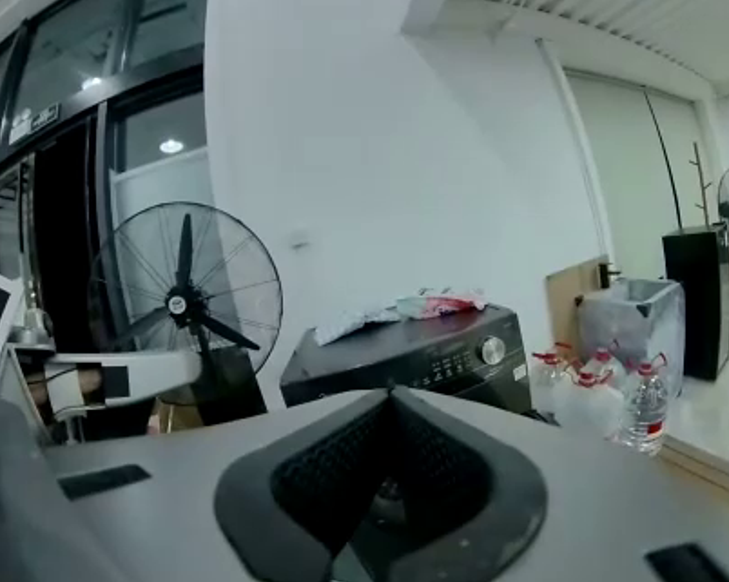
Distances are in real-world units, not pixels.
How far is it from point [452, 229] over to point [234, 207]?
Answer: It's about 1.08 m.
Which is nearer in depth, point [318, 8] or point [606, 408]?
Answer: Point [606, 408] is closest.
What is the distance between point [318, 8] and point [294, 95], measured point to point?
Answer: Roughly 0.66 m.
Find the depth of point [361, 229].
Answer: Its depth is about 1.29 m.
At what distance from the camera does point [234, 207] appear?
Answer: Roughly 1.21 m from the viewpoint.
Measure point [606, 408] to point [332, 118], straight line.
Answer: roughly 1.76 m
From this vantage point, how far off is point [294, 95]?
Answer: Depth: 1.17 m.
